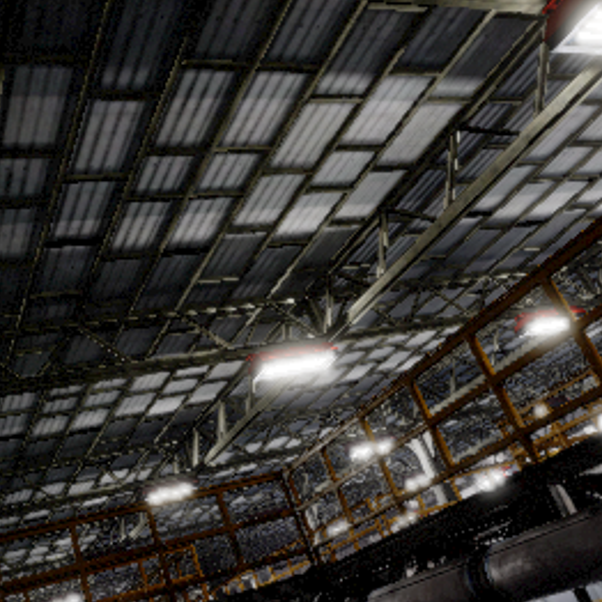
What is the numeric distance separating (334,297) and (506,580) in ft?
29.1

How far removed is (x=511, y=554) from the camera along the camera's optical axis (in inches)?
254

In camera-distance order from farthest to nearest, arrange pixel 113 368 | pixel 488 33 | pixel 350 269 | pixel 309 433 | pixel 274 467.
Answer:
pixel 274 467, pixel 309 433, pixel 350 269, pixel 113 368, pixel 488 33

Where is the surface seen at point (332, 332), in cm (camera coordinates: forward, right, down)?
(1403, 46, 55)

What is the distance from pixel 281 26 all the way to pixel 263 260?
5305 millimetres

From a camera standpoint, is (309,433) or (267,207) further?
(309,433)

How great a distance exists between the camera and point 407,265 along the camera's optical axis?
40.0 ft

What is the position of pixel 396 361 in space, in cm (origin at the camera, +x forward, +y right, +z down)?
(2118, 243, 164)

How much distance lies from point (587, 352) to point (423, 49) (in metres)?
4.75

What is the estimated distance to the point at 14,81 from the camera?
7.11 metres

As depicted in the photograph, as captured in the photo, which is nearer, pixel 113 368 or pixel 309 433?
pixel 113 368

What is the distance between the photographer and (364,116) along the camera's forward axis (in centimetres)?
1016

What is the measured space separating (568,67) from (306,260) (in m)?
5.01

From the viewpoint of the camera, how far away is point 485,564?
669 centimetres

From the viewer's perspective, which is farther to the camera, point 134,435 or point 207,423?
point 207,423

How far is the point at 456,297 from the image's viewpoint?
1806 centimetres

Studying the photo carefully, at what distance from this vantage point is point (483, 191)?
10837 millimetres

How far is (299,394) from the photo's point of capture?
67.0ft

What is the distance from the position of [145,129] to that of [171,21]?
1570mm

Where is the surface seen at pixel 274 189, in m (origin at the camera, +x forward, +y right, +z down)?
(10.91, -0.46, -1.66)

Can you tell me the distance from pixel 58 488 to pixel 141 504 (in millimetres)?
12809

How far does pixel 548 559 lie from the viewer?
612 cm

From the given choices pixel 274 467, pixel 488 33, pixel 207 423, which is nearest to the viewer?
pixel 488 33
